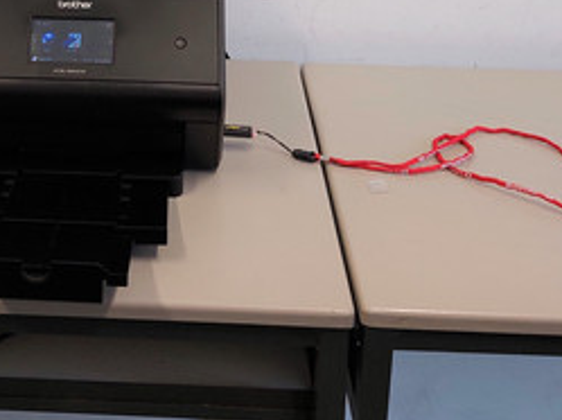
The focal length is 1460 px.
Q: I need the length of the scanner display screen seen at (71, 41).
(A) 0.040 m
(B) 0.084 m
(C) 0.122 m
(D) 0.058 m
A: (B) 0.084 m
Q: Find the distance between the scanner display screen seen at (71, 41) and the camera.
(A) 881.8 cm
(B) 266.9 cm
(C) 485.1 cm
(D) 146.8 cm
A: (D) 146.8 cm
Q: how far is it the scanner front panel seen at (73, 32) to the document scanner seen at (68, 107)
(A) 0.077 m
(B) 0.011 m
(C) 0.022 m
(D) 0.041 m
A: (A) 0.077 m
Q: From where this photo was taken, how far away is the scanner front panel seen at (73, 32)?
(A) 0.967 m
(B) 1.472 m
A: (B) 1.472 m
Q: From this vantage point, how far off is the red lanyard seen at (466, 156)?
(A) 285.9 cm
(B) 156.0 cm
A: (B) 156.0 cm
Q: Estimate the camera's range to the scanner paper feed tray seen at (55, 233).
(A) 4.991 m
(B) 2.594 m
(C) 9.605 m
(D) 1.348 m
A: (D) 1.348 m
